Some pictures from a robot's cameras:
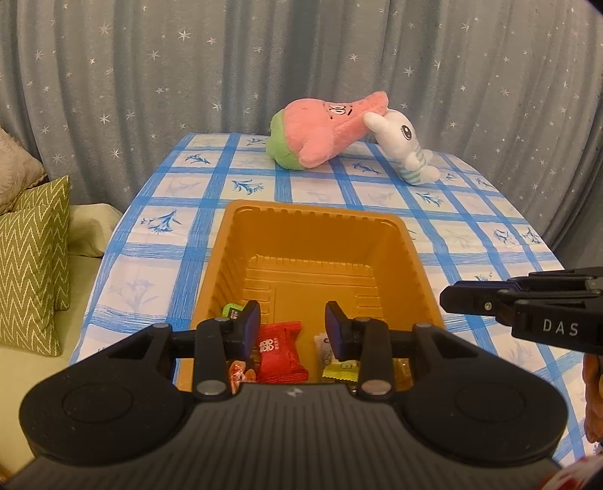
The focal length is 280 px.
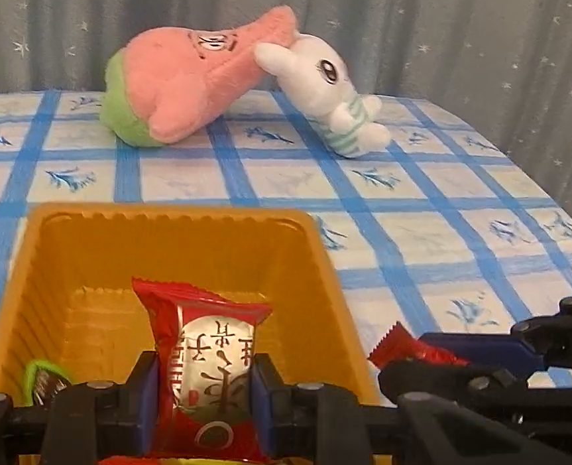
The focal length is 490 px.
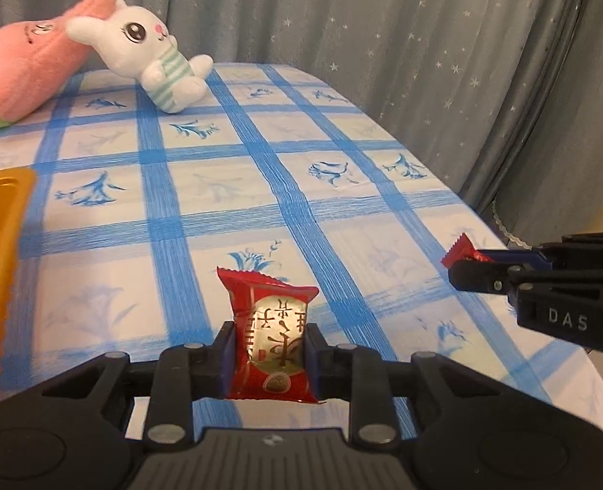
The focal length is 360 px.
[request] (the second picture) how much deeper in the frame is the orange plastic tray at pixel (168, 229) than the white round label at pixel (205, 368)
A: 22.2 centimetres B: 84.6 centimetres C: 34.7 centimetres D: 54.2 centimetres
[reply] A
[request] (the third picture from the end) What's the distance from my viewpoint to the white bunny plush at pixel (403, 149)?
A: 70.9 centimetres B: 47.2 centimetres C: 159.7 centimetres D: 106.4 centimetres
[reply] B
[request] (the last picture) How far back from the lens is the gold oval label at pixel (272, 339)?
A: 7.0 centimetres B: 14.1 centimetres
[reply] B
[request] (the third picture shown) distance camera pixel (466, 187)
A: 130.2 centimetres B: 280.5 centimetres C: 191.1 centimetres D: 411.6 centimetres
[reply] A
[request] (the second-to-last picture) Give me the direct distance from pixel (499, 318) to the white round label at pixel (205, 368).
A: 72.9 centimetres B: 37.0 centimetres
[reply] B
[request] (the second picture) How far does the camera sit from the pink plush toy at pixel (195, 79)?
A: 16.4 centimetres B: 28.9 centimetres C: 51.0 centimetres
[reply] C
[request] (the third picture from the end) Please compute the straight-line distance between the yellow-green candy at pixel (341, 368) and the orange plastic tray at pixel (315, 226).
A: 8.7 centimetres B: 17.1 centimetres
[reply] B
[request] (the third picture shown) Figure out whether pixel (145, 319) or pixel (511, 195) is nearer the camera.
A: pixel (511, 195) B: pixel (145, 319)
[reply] B
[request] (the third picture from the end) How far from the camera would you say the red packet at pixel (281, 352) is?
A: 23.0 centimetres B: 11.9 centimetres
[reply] A
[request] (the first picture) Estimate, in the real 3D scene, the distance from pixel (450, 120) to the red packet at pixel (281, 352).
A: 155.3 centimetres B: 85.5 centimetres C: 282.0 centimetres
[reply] B
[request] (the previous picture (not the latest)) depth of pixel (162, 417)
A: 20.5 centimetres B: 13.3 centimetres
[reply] B
